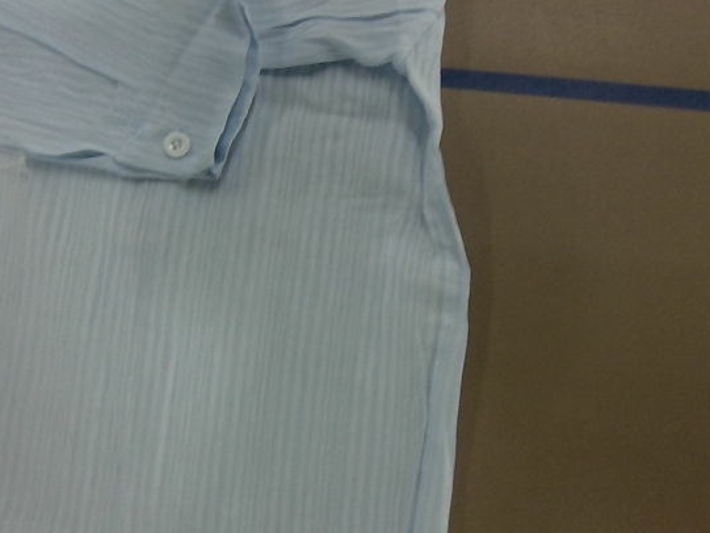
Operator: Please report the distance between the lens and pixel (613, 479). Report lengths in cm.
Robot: 27.0 cm
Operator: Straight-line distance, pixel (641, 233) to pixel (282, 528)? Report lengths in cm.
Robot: 21.2 cm
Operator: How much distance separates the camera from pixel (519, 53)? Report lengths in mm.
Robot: 284 mm
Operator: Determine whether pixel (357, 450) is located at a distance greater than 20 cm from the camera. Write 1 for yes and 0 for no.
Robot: 1
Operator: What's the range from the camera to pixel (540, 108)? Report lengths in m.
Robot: 0.282 m
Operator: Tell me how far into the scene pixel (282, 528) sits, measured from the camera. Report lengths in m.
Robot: 0.279 m
